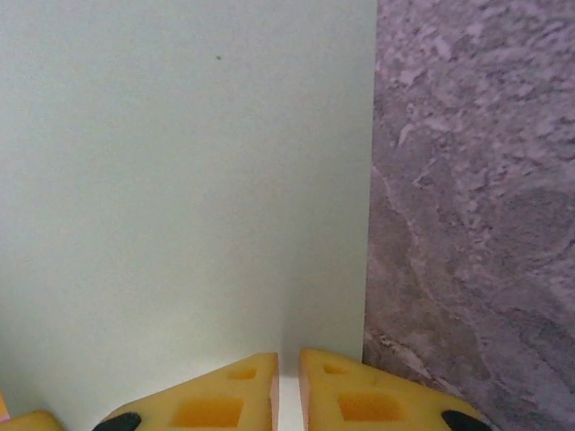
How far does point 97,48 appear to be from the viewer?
3.07 inches

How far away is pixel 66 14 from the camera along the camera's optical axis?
7.8 centimetres

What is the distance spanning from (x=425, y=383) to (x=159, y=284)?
0.206 ft

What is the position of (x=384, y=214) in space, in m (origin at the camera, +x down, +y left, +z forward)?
(0.000, -0.017, 0.069)

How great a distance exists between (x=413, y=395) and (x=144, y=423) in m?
0.044

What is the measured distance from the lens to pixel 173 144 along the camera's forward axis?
0.263 ft

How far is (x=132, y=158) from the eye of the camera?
0.279ft

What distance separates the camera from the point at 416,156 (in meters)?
0.063

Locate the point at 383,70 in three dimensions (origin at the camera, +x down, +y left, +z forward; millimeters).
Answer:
(-22, -15, 61)

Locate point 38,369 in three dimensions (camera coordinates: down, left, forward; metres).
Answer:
(0.049, 0.079, 0.126)

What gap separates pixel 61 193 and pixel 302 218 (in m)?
0.061

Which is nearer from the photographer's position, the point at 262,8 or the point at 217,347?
the point at 262,8

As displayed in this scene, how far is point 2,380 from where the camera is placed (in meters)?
0.141

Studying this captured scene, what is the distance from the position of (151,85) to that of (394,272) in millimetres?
58

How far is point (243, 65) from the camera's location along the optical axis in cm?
6.8

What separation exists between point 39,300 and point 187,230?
2.31 inches

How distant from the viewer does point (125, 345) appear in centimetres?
10.8

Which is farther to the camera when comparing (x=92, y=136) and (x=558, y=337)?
(x=92, y=136)

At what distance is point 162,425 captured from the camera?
0.200 ft

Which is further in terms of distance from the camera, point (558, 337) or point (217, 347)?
point (217, 347)
